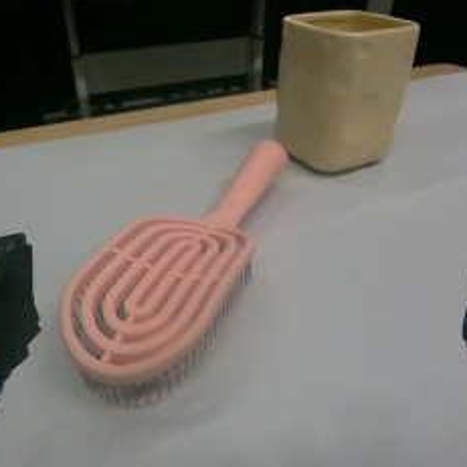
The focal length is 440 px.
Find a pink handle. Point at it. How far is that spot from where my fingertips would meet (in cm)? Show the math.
Where the fingertips would meet: pixel (248, 262), depth ≈ 11.2 cm
Pink handle: pixel (259, 170), depth ≈ 30.6 cm
Ahead = object depth - fingertip depth = 30.6 - 11.2 = 19.4 cm
Right of the fingertips ≈ 2.7 cm
Down from the fingertips ≈ -5.2 cm
Straight-line distance = sqrt(ahead^2 + right^2 + down^2) = sqrt(19.4^2 + 2.7^2 + (-5.2)^2) = 20.3 cm
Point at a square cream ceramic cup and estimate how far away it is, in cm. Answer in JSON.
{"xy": [348, 49], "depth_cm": 30.0}
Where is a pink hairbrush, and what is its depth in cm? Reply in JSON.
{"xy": [152, 292], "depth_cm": 20.9}
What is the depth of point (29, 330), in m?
0.087
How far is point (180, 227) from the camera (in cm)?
25.0
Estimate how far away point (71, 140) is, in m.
0.424
